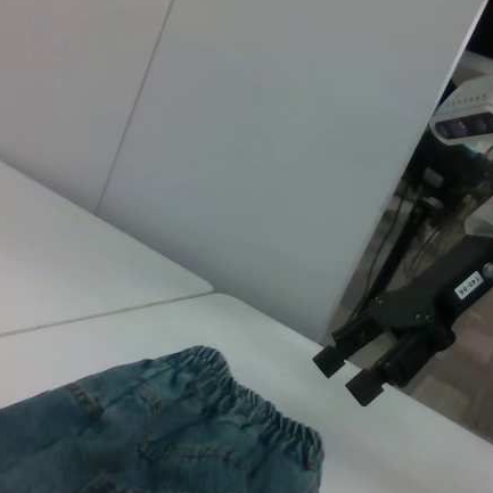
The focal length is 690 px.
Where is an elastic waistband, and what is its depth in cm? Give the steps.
Position in the image: (223, 395)
Endpoints: (180, 352), (319, 468)
Size in the image = sqrt((319 - 180)^2 + (468 - 352)^2) = 181 px
Physical size ≈ 14.1 cm
Distance = focal length * physical size / size in the image = 690 * 14.1 / 181 = 53.8 cm
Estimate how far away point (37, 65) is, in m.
1.017
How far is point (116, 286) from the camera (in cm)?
74.8
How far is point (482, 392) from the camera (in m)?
3.123
